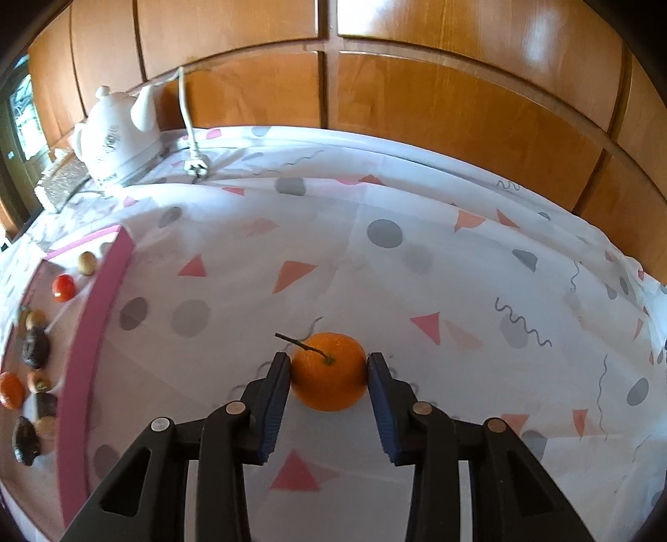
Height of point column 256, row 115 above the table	4 centimetres
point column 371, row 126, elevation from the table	4 centimetres
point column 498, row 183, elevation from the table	2 centimetres
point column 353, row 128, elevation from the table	3 centimetres
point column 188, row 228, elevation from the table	0 centimetres
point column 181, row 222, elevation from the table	0 centimetres
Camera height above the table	14 centimetres
